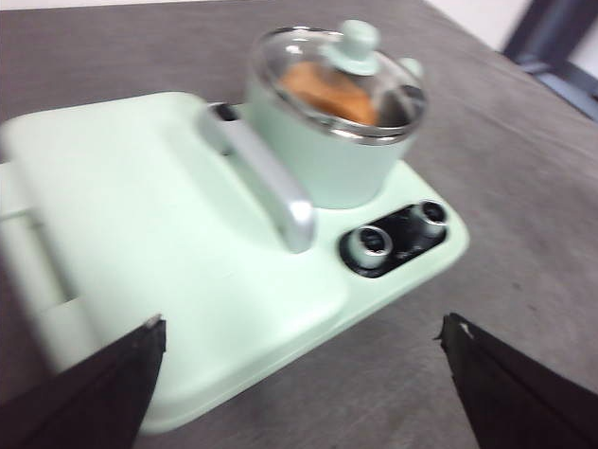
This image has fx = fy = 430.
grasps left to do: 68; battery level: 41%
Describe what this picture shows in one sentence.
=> A pale green cooking appliance with a closed flat cover, two knobs and a glass-lidded pot holding something orange-brown sits on a dark grey surface, with dark gripper fingers at the bottom edges.
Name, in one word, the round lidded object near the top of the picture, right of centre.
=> Pot
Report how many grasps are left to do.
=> There are 68 grasps left to do.
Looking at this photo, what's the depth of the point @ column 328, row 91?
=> 15.0 inches
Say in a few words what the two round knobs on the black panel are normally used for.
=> Adjusting the appliance's settings
